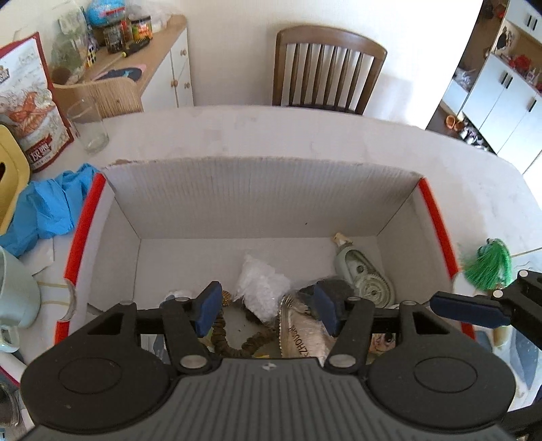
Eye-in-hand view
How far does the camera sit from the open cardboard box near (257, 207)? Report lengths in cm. Roughly 23.0 cm from the viewpoint.
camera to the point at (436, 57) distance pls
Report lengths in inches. Roughly 32.8 in.
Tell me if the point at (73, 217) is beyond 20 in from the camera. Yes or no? No
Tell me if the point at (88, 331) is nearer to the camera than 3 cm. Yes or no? No
